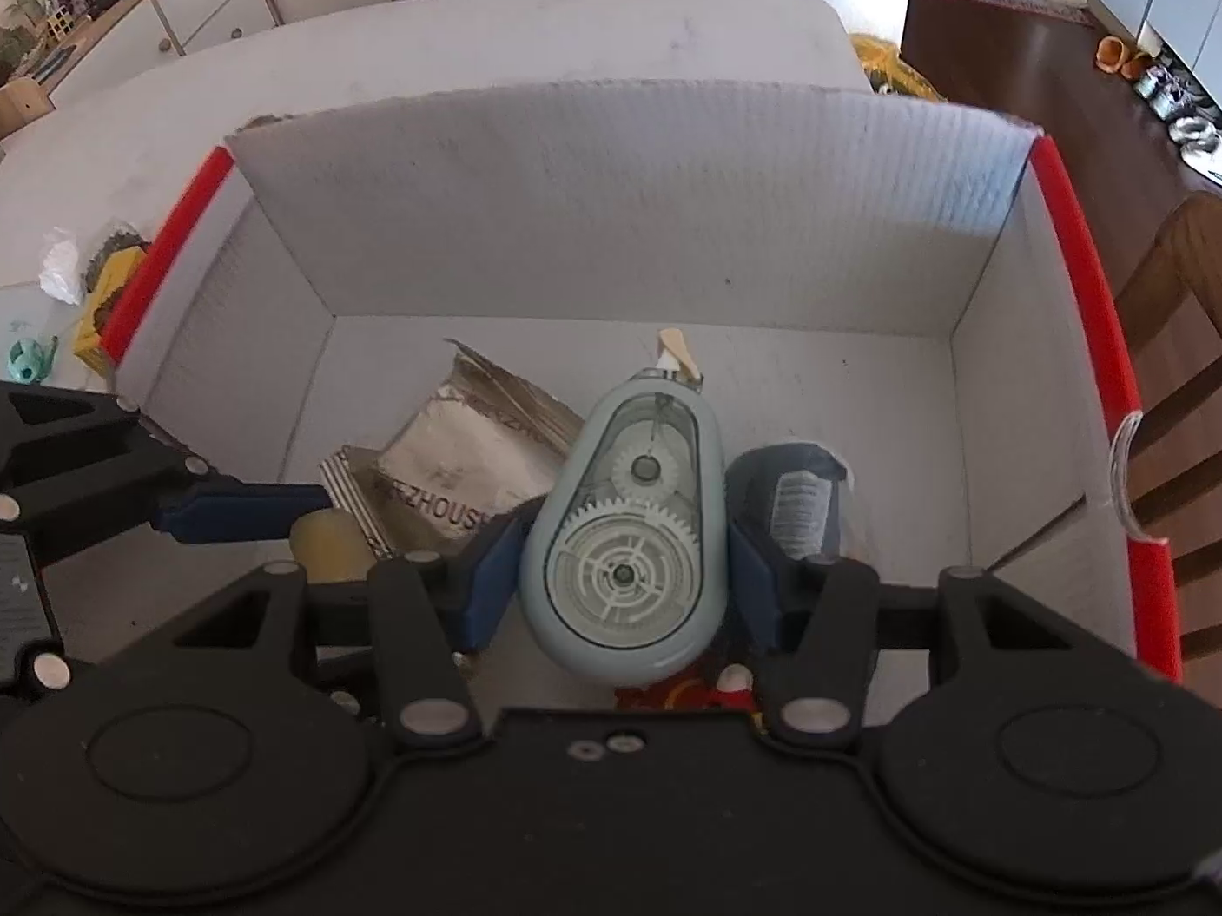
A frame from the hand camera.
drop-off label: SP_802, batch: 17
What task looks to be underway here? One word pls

Picking

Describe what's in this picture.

A black gripper with blue pads holds a pale correction-tape dispenser over an open white cardboard box with red edges, which has a few small items inside.

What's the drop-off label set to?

The drop-off label is SP_802.

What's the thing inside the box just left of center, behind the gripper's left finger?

a shiny foil packet

open gripper how much for the pale blue correction-tape dispenser near (624, 535)?

4.0cm

